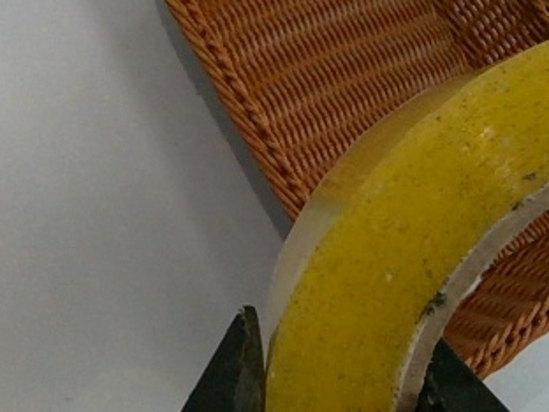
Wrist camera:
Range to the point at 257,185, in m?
0.421m.
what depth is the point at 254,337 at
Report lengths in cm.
9.0cm.
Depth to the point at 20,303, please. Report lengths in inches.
14.1in.
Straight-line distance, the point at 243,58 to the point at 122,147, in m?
0.097m.
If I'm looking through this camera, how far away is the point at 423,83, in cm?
47.7cm.
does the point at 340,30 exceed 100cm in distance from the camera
No.
